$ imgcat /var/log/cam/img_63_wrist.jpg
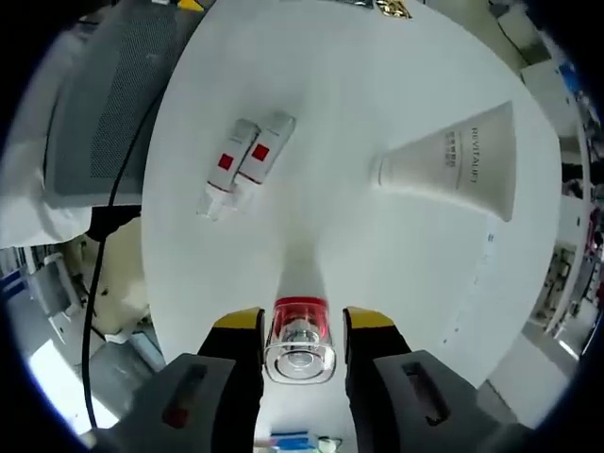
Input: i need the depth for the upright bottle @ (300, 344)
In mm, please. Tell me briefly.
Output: Maybe 85 mm.
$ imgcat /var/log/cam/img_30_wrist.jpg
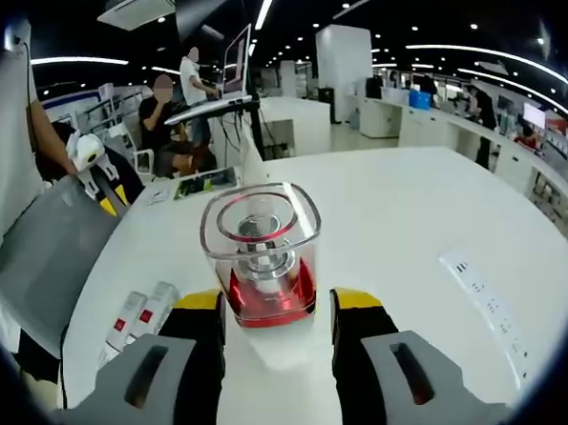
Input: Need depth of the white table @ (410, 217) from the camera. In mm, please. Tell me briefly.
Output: I'd estimate 304 mm.
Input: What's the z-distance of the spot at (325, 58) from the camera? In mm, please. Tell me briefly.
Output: The depth is 3402 mm.
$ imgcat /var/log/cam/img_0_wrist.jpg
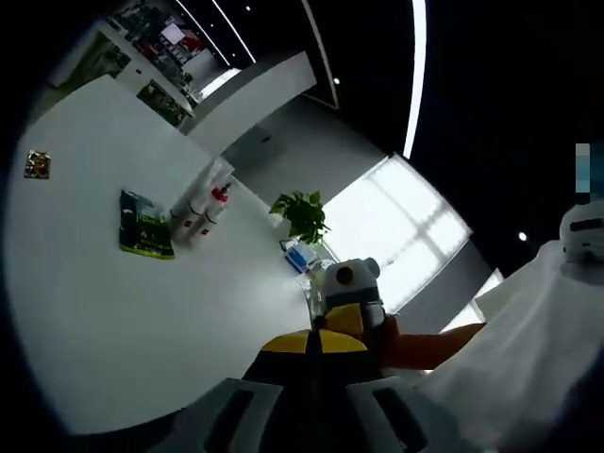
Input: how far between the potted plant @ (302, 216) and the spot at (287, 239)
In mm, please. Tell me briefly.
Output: Around 173 mm.
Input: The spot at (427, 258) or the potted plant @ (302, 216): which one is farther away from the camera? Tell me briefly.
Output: I think the spot at (427, 258).
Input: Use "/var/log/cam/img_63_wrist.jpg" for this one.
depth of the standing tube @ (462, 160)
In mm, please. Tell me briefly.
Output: About 80 mm.
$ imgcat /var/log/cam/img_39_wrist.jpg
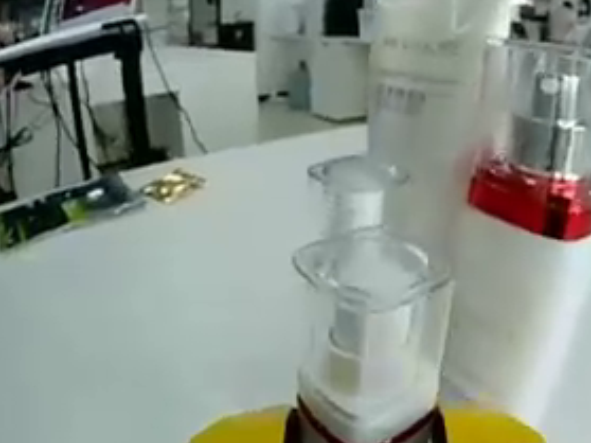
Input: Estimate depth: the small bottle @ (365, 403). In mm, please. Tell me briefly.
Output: Approximately 88 mm.
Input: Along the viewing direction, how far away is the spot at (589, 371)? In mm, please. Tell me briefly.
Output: Maybe 203 mm.
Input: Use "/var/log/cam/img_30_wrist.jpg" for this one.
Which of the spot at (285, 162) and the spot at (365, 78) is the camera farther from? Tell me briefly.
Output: That would be the spot at (365, 78).
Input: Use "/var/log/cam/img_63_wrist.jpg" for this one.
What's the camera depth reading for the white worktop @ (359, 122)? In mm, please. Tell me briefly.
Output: Roughly 218 mm.
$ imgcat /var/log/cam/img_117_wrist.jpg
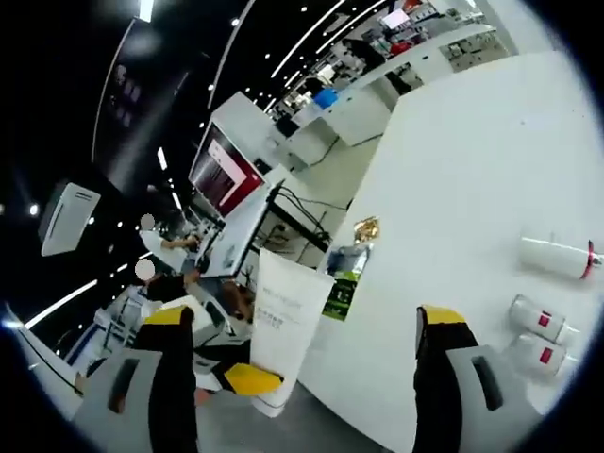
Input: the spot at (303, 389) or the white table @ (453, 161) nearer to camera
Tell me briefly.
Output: The spot at (303, 389) is closer to the camera.
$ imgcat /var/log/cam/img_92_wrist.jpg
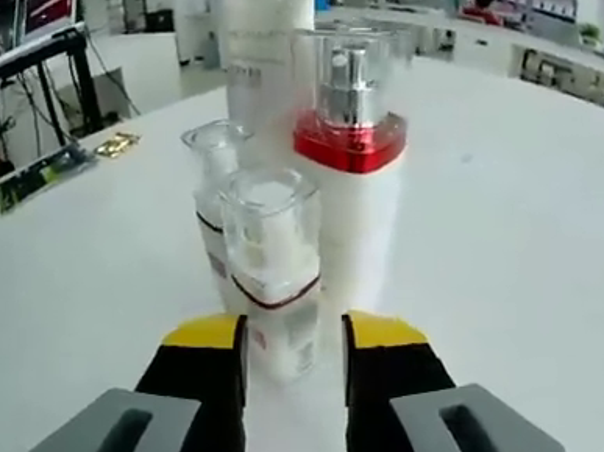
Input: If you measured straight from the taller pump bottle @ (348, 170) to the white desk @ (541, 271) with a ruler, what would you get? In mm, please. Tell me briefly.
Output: Approximately 221 mm.
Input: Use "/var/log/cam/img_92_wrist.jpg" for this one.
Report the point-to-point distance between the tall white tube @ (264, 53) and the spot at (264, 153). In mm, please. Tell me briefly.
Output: Close to 42 mm.
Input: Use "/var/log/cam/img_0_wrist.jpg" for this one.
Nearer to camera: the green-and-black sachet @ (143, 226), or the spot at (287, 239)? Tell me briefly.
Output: The green-and-black sachet @ (143, 226) is nearer.
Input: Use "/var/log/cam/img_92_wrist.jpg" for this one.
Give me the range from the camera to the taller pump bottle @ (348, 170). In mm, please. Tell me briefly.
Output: Looks like 110 mm.
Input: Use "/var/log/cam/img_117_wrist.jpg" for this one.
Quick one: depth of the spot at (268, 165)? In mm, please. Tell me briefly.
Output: Approximately 4222 mm.
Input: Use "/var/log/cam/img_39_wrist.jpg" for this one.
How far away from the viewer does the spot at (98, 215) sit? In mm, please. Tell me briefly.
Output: 410 mm.
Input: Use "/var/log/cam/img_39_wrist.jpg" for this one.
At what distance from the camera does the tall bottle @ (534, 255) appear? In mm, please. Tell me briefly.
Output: Estimated at 101 mm.
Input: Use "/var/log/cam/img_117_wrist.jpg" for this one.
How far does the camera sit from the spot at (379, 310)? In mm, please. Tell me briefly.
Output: It's about 272 mm away.
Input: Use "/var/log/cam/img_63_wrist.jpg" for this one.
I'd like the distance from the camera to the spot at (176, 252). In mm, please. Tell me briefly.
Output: The camera is 248 mm from the spot at (176, 252).
